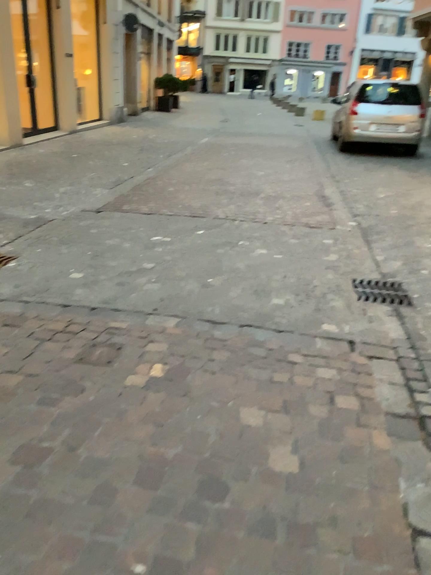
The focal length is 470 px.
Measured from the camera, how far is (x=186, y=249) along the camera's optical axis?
403cm

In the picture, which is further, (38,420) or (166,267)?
(166,267)

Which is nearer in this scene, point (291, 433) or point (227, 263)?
point (291, 433)

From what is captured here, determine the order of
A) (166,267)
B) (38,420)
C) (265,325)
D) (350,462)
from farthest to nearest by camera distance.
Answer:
(166,267) → (265,325) → (38,420) → (350,462)

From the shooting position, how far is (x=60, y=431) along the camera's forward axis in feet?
6.11

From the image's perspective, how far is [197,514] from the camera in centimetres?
154

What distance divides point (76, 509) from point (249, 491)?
0.58m

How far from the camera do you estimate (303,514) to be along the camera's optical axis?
156 centimetres

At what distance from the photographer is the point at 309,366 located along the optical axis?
242 cm

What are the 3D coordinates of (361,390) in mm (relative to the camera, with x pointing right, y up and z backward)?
(696, -519, -2246)

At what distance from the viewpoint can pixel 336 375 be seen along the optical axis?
236 centimetres

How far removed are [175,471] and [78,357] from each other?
0.92 m

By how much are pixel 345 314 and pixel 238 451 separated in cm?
149

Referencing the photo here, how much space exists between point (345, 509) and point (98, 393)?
3.67 feet

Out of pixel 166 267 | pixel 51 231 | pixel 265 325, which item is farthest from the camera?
pixel 51 231

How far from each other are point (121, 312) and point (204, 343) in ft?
2.02

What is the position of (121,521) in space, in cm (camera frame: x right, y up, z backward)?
(-29, -76, -150)

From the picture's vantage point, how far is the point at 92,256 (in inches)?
151

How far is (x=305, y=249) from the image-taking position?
13.7ft

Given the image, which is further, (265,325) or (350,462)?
(265,325)

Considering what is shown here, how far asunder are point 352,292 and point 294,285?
41 cm

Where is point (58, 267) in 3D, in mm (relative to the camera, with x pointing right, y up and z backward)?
(-1180, 105, -3578)

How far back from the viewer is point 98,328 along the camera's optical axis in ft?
8.75
